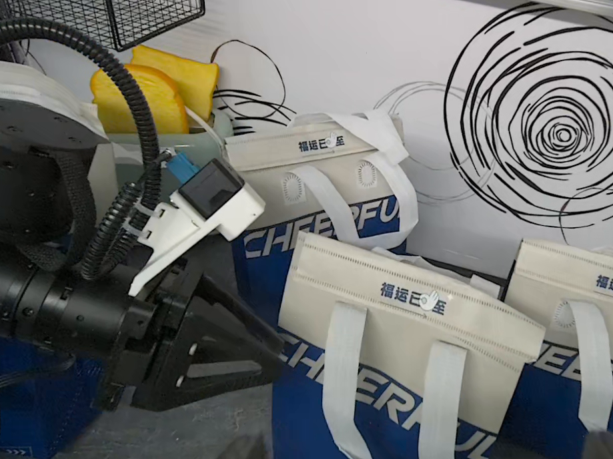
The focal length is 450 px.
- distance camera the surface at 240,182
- ~0.302 m.
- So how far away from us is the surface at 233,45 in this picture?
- ~0.701 m.
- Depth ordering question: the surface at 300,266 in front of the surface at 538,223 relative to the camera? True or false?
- True.
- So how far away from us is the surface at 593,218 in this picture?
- ~0.586 m.
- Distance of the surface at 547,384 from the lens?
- ~0.389 m.
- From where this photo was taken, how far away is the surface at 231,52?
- ~0.709 m.
